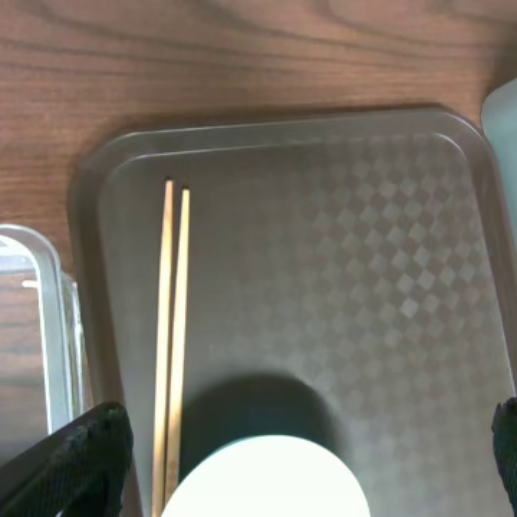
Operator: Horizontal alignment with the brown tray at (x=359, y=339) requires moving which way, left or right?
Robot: right
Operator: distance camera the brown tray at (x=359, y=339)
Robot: ~0.325 m
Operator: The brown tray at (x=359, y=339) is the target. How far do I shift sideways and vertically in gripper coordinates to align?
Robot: right 0.033 m, down 0.121 m
